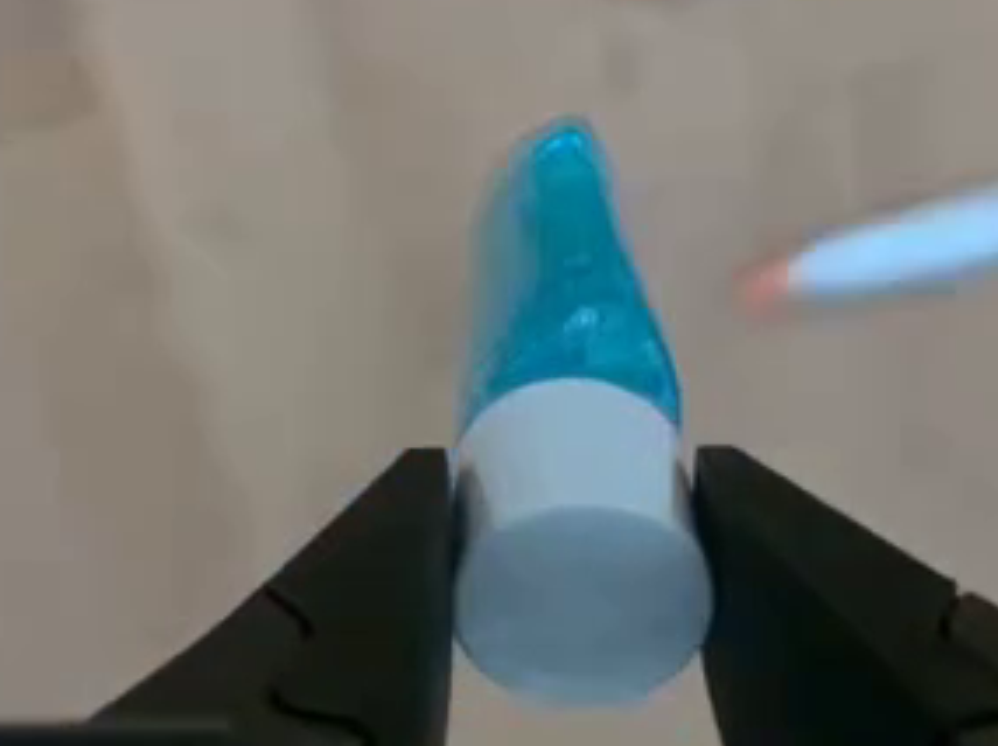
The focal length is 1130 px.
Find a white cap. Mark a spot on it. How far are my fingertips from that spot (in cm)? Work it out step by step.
Where the fingertips would meet: at (565, 488), depth: about 10.9 cm
White cap: at (586, 604), depth: about 9.2 cm
Ahead = object depth - fingertip depth = 9.2 - 10.9 = -1.7 cm
Right of the fingertips: about 0.0 cm
Down from the fingertips: about 0.7 cm
Total distance = sqrt(ahead^2 + right^2 + down^2) = sqrt((-1.7)^2 + 0.0^2 + 0.7^2) = 1.8 cm
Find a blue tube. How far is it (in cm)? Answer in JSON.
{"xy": [565, 316], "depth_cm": 11.8}
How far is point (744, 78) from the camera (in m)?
0.239
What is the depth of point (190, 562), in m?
0.246
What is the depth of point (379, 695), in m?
0.062
